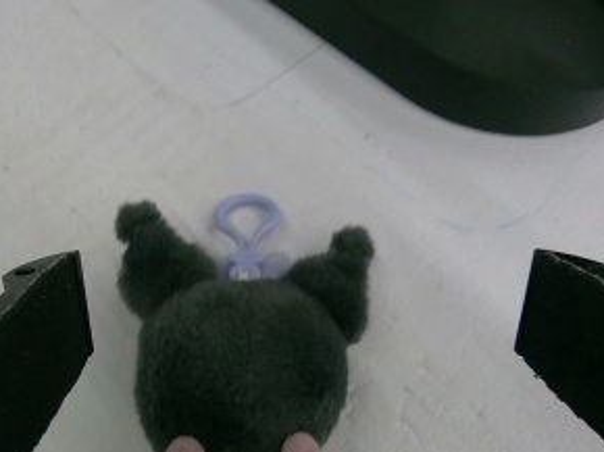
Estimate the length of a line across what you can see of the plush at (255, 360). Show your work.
Real size ~ 5.9 cm
Endpoints: (139, 348), (346, 371)
Apparent size = sqrt((346 - 139)**2 + (371 - 348)**2) = 208 px
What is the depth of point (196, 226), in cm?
19.2
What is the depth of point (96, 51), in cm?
23.4
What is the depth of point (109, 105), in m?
0.220
